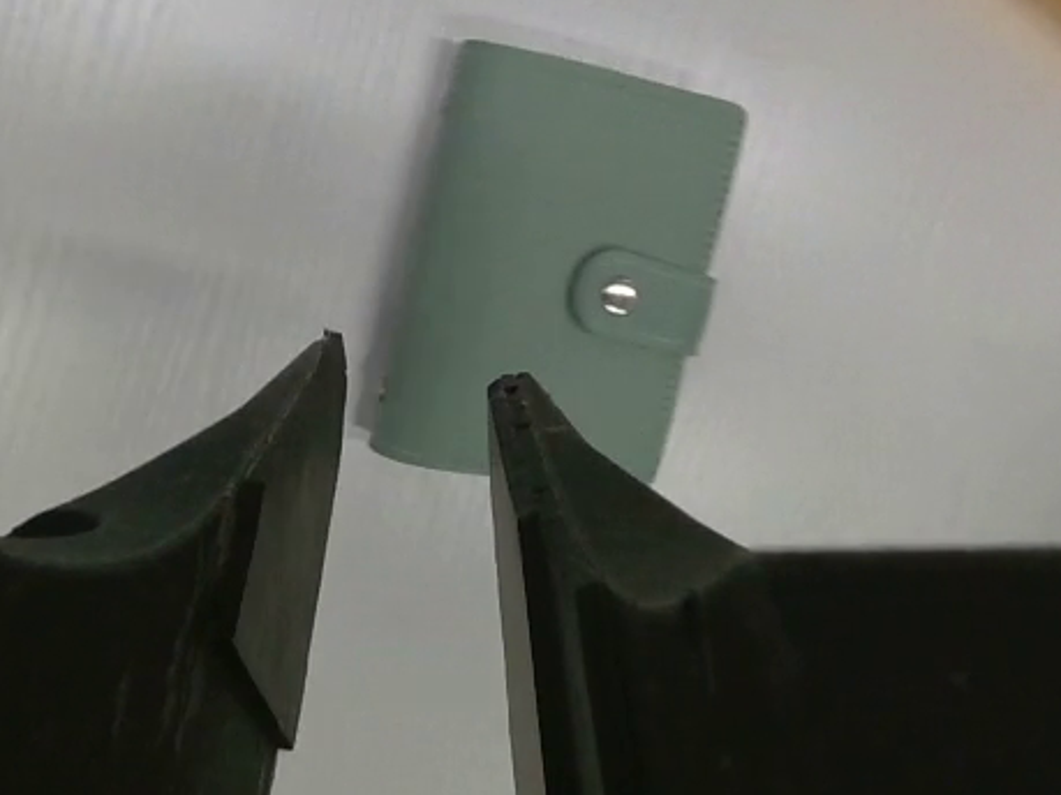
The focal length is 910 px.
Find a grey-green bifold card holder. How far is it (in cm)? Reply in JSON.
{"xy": [558, 262], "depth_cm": 22.8}
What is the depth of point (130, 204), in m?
0.215
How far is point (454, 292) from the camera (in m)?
0.229
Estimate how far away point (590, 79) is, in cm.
22.1
